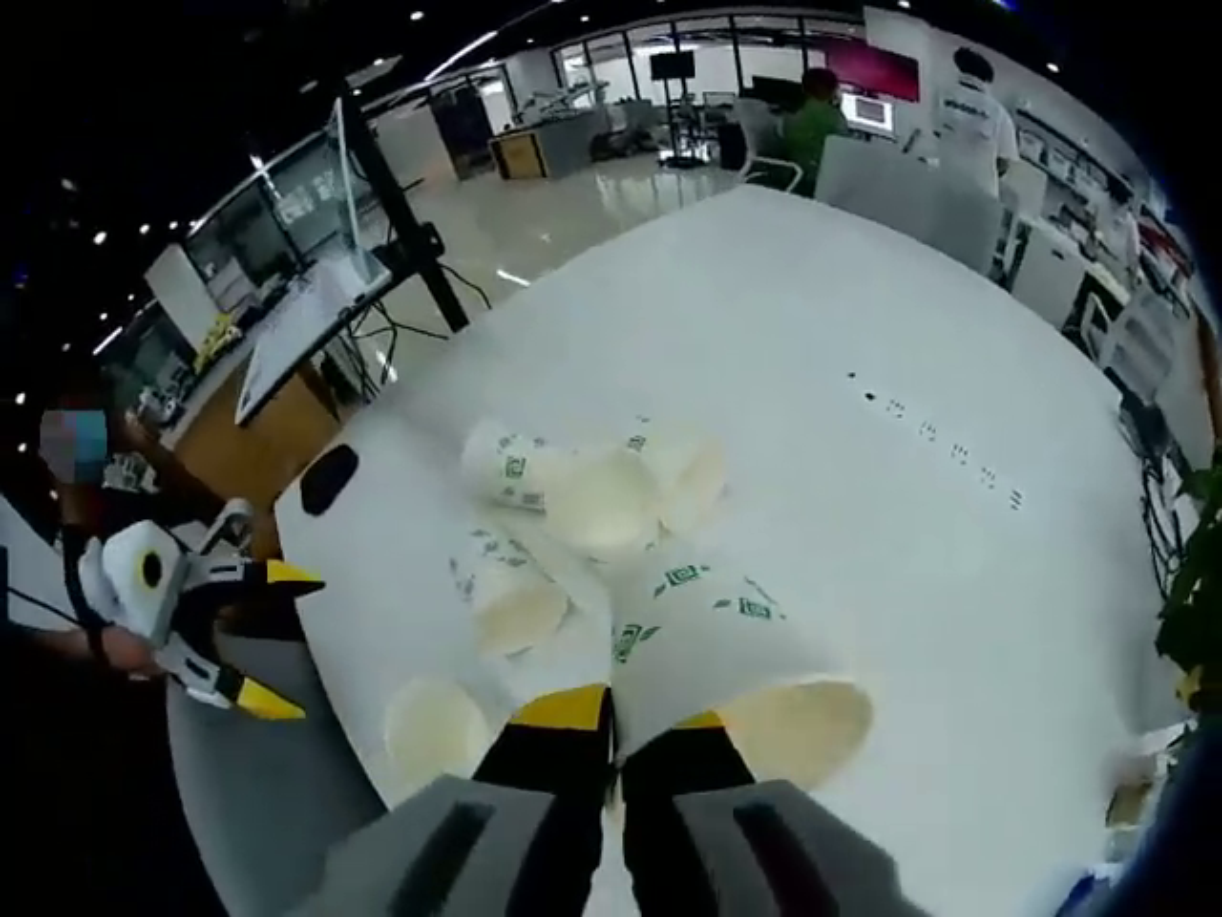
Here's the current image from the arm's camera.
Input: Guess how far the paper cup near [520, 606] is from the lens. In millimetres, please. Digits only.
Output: 245
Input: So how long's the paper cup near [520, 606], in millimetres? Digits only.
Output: 93
